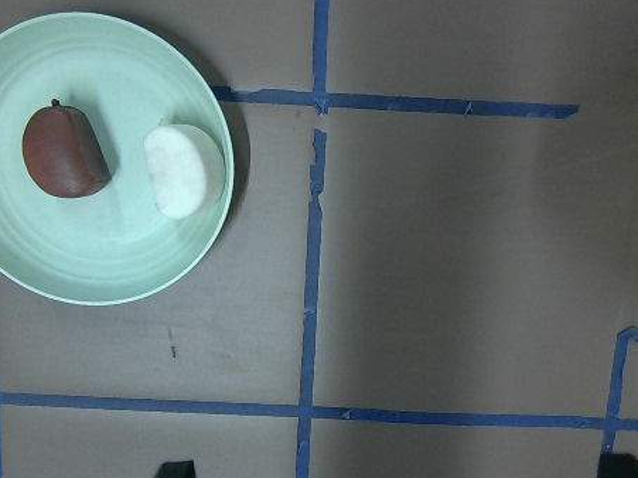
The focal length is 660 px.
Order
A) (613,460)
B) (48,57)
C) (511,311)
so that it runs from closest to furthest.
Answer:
(613,460) < (48,57) < (511,311)

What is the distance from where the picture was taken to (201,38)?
463mm

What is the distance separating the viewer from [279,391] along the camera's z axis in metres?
0.512

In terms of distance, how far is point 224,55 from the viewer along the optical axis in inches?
18.31

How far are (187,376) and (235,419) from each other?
0.166 ft

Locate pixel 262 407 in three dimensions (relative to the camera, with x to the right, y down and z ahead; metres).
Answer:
(-0.044, 0.132, 0.515)

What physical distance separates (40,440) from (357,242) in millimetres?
295

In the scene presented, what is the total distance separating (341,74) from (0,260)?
276mm

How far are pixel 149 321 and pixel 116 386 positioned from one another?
59 mm

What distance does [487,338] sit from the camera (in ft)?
1.638

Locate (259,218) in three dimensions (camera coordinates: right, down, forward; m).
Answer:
(-0.044, -0.015, 0.486)

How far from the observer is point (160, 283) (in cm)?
47.0

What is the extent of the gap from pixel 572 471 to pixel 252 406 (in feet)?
0.856

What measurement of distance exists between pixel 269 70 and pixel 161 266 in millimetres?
160

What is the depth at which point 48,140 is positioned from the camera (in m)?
0.435

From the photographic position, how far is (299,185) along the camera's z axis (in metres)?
0.481

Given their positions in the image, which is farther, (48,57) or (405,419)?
(405,419)

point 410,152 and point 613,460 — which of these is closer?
point 613,460

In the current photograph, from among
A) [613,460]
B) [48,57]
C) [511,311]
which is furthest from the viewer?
[511,311]

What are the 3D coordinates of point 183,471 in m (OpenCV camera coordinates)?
(-0.029, 0.050, 0.141)

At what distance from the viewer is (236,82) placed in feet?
1.536

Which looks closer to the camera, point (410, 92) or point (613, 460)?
point (613, 460)

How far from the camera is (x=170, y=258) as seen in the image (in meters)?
0.477
